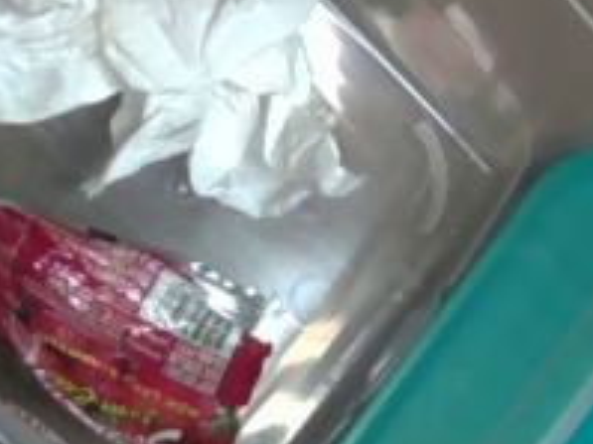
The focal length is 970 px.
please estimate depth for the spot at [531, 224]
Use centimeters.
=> 35.2 centimeters
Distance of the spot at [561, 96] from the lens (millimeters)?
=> 338 millimeters
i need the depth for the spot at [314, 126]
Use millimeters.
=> 304 millimeters
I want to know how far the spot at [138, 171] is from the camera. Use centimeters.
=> 30.8 centimeters
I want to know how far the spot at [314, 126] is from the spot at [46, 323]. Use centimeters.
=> 10.1 centimeters
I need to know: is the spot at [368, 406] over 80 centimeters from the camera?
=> No
